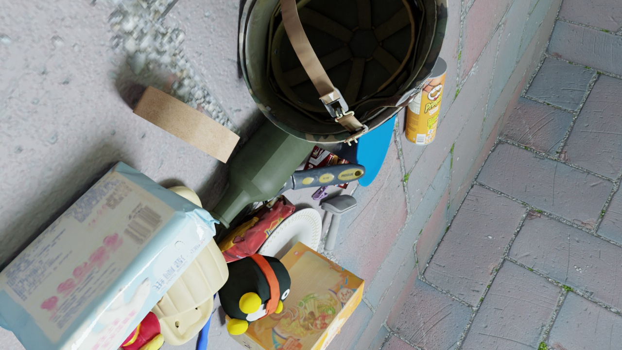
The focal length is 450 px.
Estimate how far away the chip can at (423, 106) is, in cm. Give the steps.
Edge pixels: (438, 57), (423, 145)
Real span across the line of sight ≈ 20.5 cm
Span in the image = √((438 − 423)² + (145 − 57)²) = 89 px
Distance = focal length × real span ÷ span in the image = 450 × 20.5 ÷ 89 = 103.7 cm
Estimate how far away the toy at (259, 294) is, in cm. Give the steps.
Edge pixels: (244, 257), (244, 332)
Real span across the line of sight ≈ 11.1 cm
Span in the image = 332 − 257 = 75 px
Distance = focal length × real span ÷ span in the image = 450 × 11.1 ÷ 75 = 66.6 cm
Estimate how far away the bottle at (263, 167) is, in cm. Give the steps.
Edge pixels: (290, 134), (220, 223)
Real span across the line of sight ≈ 14.5 cm
Span in the image = √((290 − 220)² + (223 − 134)²) = 113 px
Distance = focal length × real span ÷ span in the image = 450 × 14.5 ÷ 113 = 57.7 cm
